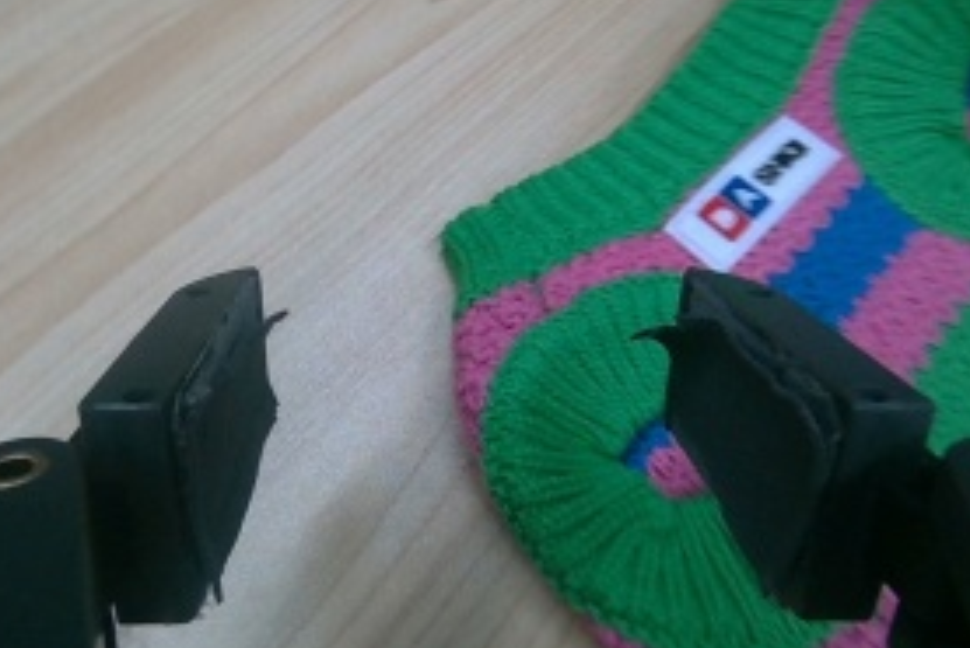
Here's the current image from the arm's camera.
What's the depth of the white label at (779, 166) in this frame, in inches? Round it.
6 in

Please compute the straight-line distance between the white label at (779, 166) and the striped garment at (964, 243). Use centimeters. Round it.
4 cm

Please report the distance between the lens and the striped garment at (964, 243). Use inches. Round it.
6 in

